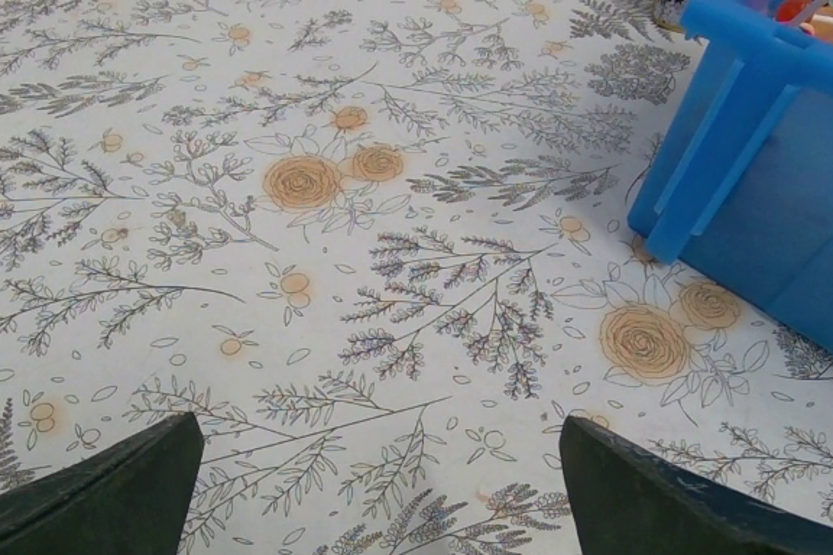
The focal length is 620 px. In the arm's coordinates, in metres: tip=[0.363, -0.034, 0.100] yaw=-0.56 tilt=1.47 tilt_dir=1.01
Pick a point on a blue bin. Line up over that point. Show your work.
Blue bin: at (816, 195)
Spot straight below the gripper: (372, 544)
Gap right in the picture ≈ 0.164 m
Gap up in the picture ≈ 0.110 m
Picture right, in the arm's axes = (cos(yaw), sin(yaw)) = (cos(-0.56), sin(-0.56)) = (0.847, -0.531)
Picture up, in the arm's axes = (-sin(yaw), cos(yaw)) = (0.531, 0.847)
Move = gap right * picture right + gap up * picture up = 0.164 * (0.847, -0.531) + 0.110 * (0.531, 0.847) = (0.197, 0.006) m
Target = tip + move = (0.363, -0.034) + (0.197, 0.006) = (0.560, -0.028) m
Distance to move = sqrt(0.197^2 + 0.006^2) = 0.197 m
Already lined up (within 0.02 m)? 0.197 >= 0.02, so no
